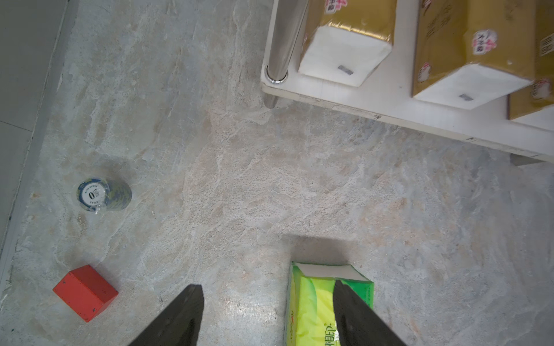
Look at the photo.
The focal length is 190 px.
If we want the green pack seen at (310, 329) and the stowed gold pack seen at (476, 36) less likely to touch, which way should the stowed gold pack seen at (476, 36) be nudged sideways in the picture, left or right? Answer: right
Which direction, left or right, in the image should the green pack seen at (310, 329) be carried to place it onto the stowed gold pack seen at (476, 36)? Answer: right
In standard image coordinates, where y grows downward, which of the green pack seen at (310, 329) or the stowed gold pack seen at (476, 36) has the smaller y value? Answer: the stowed gold pack
